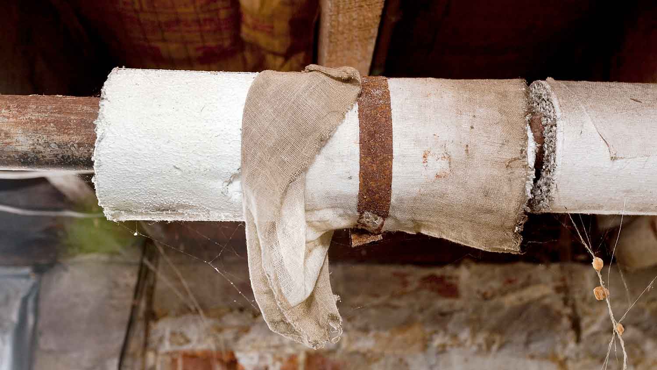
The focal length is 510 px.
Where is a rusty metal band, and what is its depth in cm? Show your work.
Location: (374, 154)
Endpoints: (373, 233), (376, 77)
Size in the image = √((376 − 373)² + (233 − 77)²) = 156 px
True size ≈ 12.0 cm
Distance = focal length × true size ÷ size in the image = 510 × 12.0 ÷ 156 = 39.2 cm
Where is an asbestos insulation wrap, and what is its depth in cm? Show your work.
Location: (317, 168)
Endpoints: (94, 154), (531, 174)
Size in the image = √((531 − 94)² + (174 − 154)²) = 437 px
True size ≈ 34.0 cm
Distance = focal length × true size ÷ size in the image = 510 × 34.0 ÷ 437 = 39.7 cm
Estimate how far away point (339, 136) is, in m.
0.390
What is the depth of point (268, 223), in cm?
38.1
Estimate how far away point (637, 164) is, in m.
0.402
